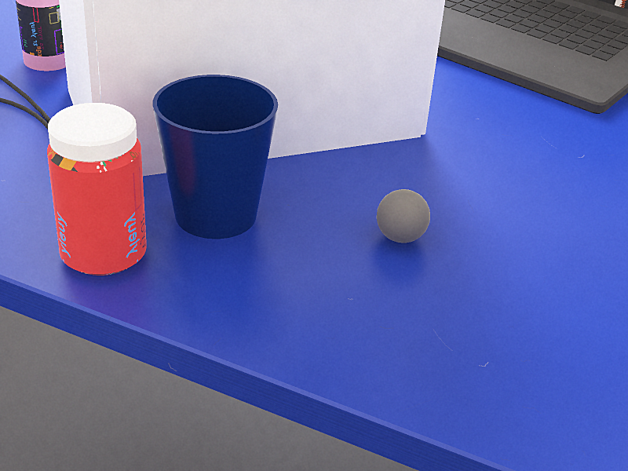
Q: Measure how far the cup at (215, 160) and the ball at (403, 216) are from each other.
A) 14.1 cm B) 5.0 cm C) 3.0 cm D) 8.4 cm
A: A
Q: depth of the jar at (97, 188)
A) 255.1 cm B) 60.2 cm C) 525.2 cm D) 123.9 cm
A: B
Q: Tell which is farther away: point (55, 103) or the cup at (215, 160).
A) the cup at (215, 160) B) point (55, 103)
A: B
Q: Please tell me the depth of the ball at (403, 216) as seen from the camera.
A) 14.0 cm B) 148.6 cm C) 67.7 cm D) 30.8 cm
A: C
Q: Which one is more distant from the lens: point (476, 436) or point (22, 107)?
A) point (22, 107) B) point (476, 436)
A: A
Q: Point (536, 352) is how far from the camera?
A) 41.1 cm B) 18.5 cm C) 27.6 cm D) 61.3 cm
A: D
